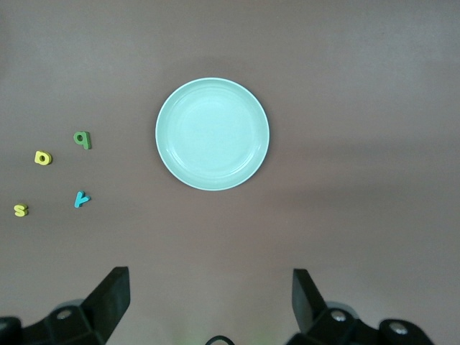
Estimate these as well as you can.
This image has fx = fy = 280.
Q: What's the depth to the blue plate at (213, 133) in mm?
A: The camera is 505 millimetres from the blue plate at (213, 133).
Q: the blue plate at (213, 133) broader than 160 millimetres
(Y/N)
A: Y
